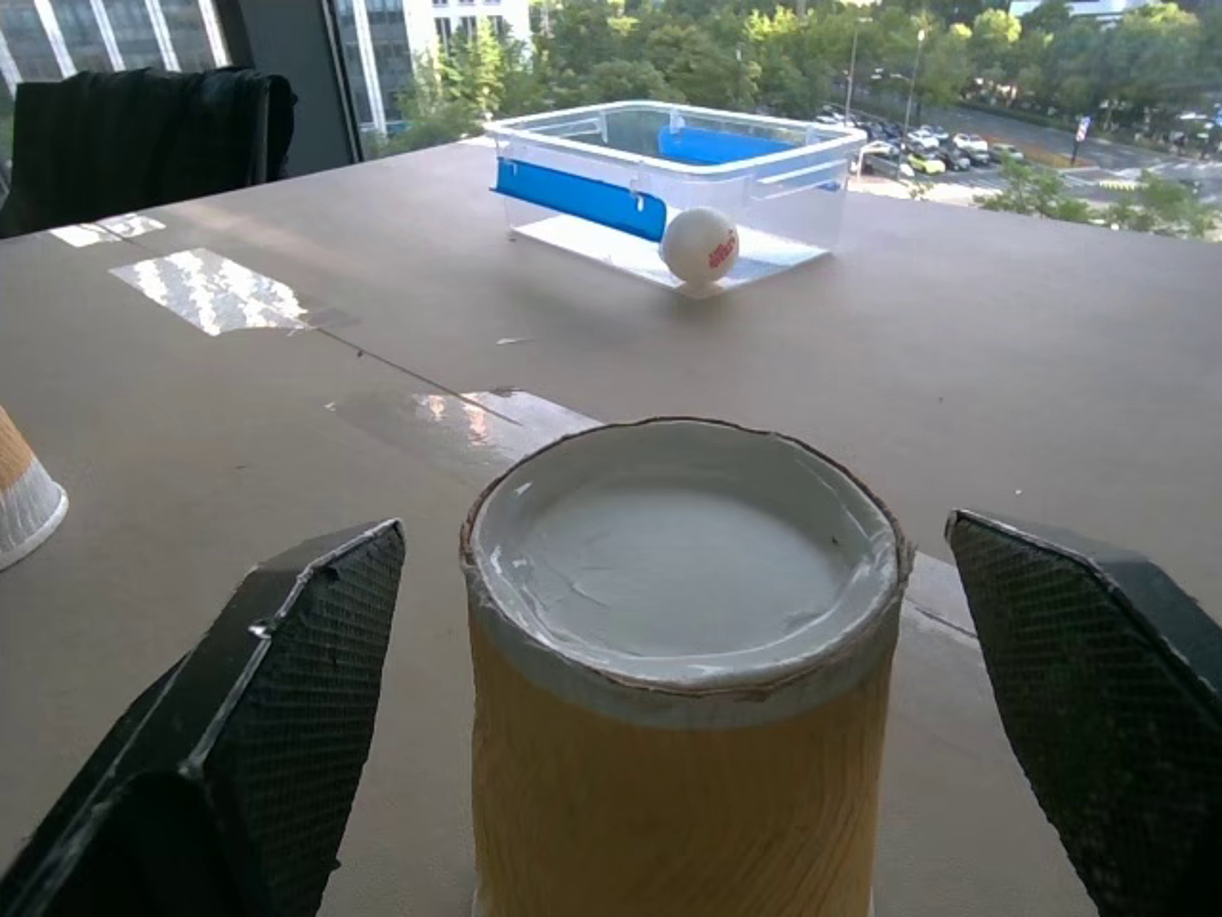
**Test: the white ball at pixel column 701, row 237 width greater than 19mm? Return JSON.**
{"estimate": true}

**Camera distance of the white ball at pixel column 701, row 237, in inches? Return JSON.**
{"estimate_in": 14.6}

